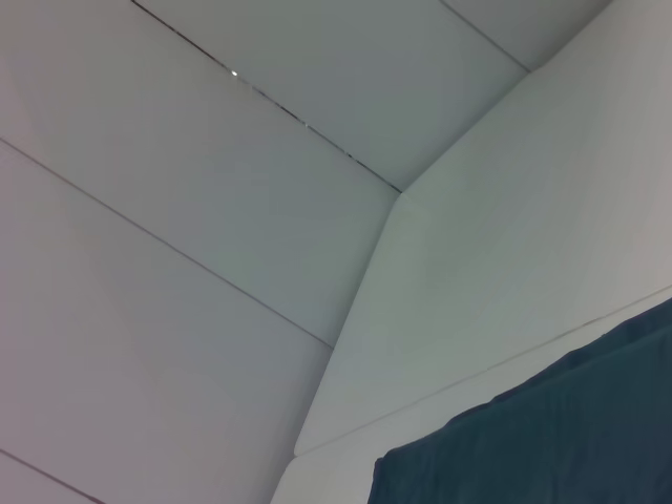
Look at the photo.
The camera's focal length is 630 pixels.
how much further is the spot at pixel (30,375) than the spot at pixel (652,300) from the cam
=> around 444 millimetres
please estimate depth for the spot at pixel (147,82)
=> around 1169 millimetres
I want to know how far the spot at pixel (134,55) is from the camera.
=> around 1176 millimetres
